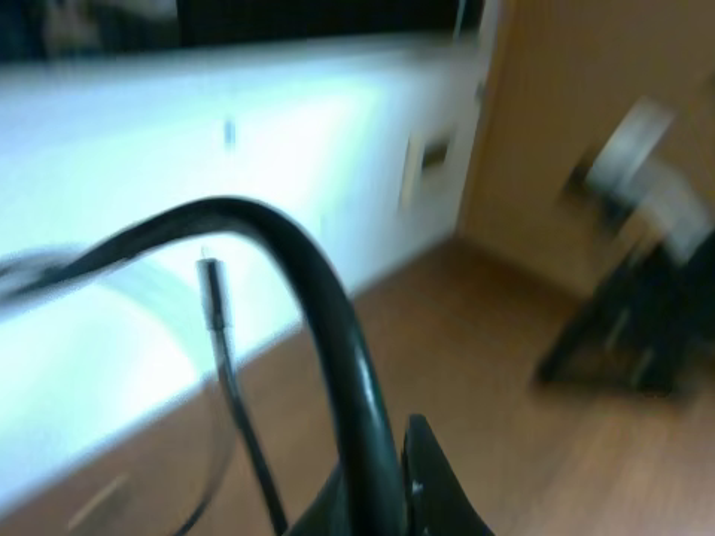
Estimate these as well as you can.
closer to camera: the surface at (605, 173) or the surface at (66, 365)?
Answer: The surface at (605, 173) is nearer the lens.
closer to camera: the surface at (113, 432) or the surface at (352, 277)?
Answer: The surface at (113, 432) is nearer the lens.
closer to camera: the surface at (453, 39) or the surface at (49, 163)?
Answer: The surface at (49, 163) is nearer the lens.
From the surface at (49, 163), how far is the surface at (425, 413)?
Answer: Around 503 millimetres.
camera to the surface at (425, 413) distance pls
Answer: Roughly 652 millimetres from the viewpoint.
